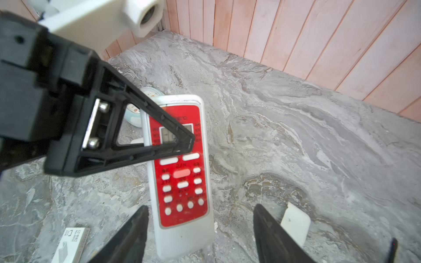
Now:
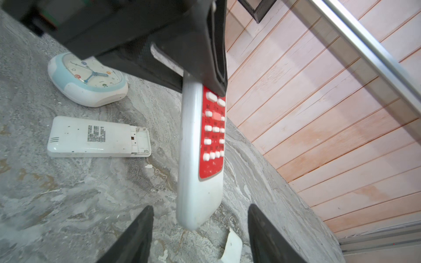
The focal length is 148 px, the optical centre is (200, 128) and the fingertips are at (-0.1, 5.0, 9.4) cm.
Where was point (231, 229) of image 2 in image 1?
[291, 204]
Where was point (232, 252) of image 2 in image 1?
[292, 228]
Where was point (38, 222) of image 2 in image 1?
[135, 203]
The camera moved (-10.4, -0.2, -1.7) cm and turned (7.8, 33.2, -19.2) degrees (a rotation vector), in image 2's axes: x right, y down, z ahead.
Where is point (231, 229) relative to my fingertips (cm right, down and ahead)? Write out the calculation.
Same point in image 1: (291, 204)
Lens distortion: small
Without the rotation = (291, 204) rotated by (-7.8, -33.2, 19.2) degrees = (169, 232)
Shift in x = 169 - 231 = -62 px
Pixels from centre = 169 - 200 = -31 px
Depth = (focal length × move right - pixels from centre × move ahead) / shift = (148 × (-10.4) - (-31) × (-1.7)) / (-62) = (-1539.2 - 52.7) / (-62) = -1591.9 / (-62) = 25.7 cm
Right of the camera ≈ 5.4 cm
Down from the camera ≈ 16.5 cm
Offset = (right, down, depth) - fingertips = (5.4, 16.5, 25.7) - (-0.1, 5.0, 9.4) = (5.5, 11.5, 16.3) cm
Would closing now pinch that exact spot? no
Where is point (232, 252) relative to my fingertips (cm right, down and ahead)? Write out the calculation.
Same point in image 1: (292, 228)
Lens distortion: small
Without the rotation = (292, 228) rotated by (-7.8, -33.2, 19.2) degrees = (163, 258)
Shift in x = 163 - 232 = -69 px
Pixels from centre = 163 - 200 = -37 px
Depth = (focal length × move right - pixels from centre × move ahead) / shift = (148 × (-10.4) - (-37) × (-1.7)) / (-69) = (-1539.2 - 62.9) / (-69) = -1602.1 / (-69) = 23.2 cm
Right of the camera ≈ 5.1 cm
Down from the camera ≈ 18.3 cm
Offset = (right, down, depth) - fingertips = (5.1, 18.3, 23.2) - (-0.1, 5.0, 9.4) = (5.2, 13.3, 13.8) cm
Would closing now pinch that exact spot? no
